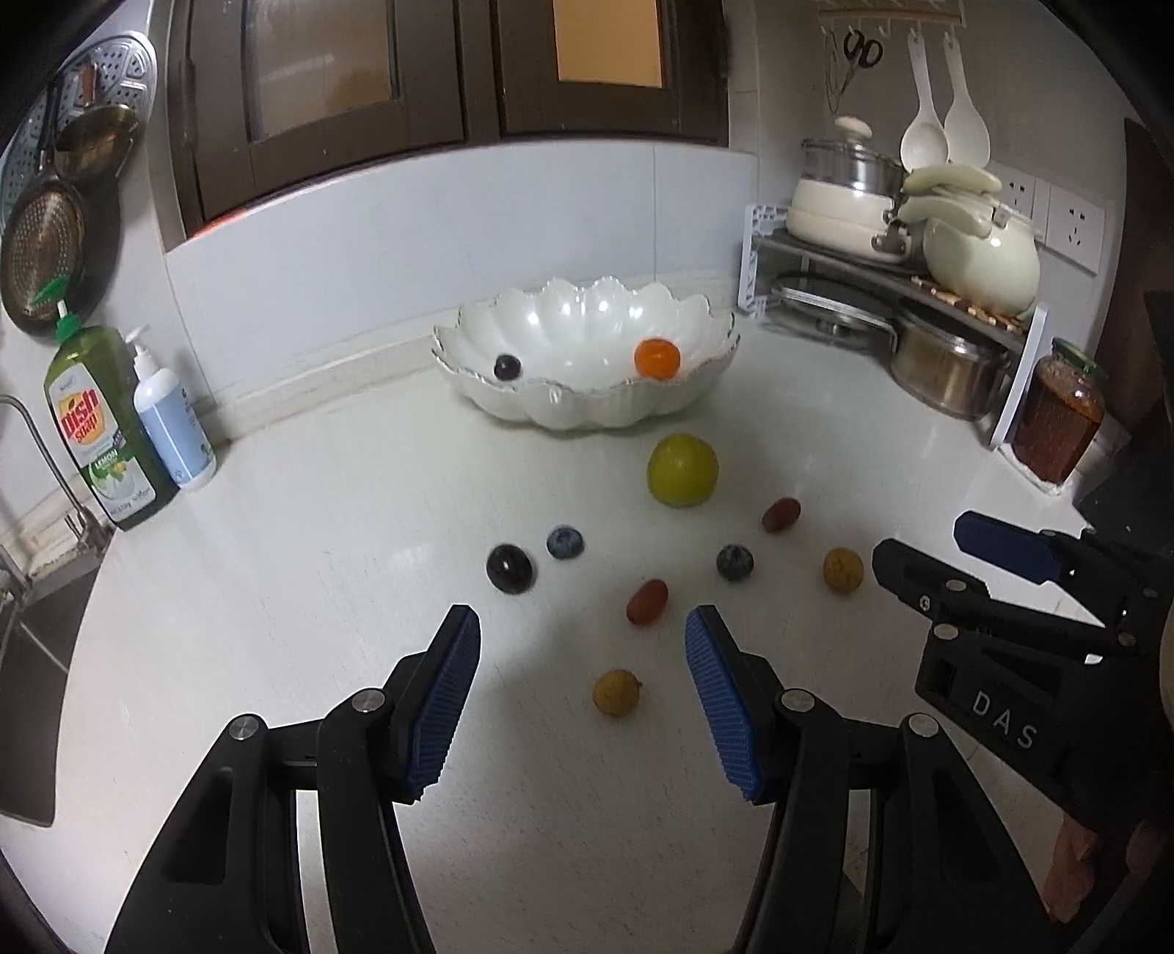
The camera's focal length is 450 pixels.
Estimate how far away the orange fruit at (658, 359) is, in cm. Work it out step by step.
True span ≈ 4.4 cm
Opposite edges: (634, 359), (680, 359)
Span in the image = 680 − 634 = 46 px
Distance from the camera = focal length × true span ÷ span in the image = 450 × 4.4 ÷ 46 = 43.0 cm
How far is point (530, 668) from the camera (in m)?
0.221
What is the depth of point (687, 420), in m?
0.385
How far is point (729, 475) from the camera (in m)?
0.328
